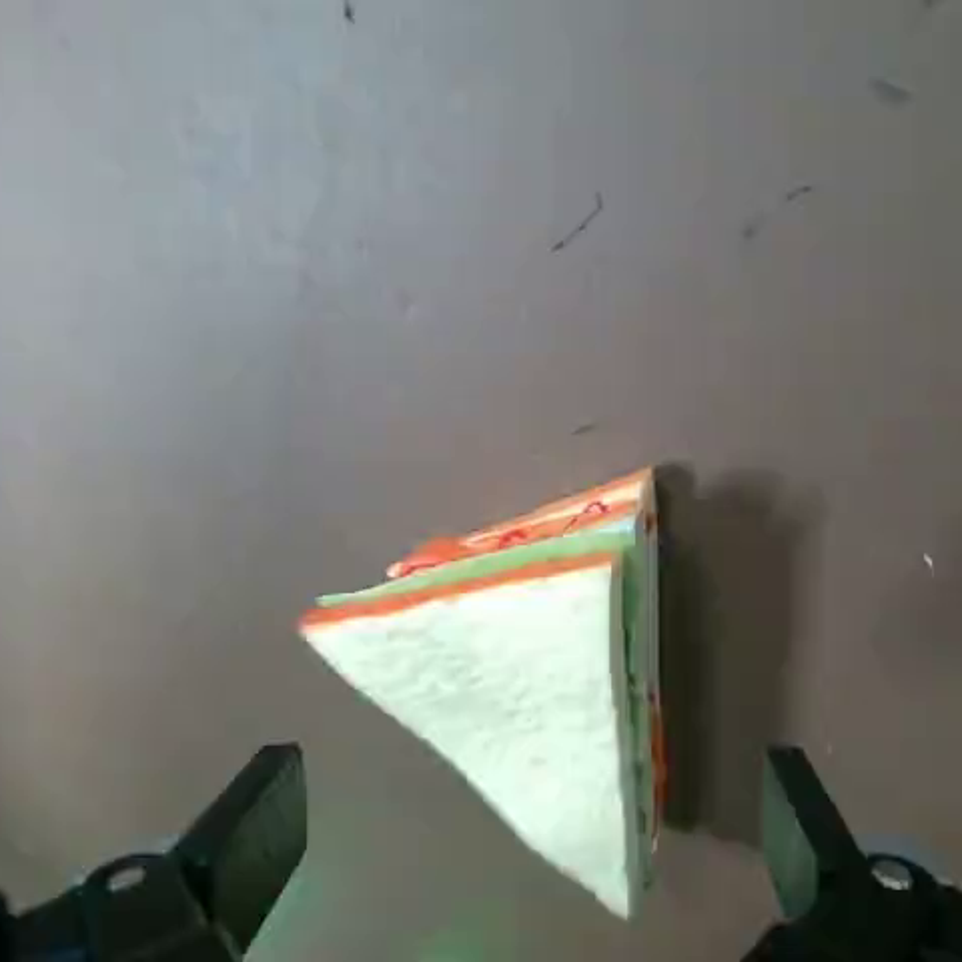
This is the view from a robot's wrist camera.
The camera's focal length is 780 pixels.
Operator: Depth reading at the triangular sandwich seen at (540, 682)?
Robot: About 22.1 cm.
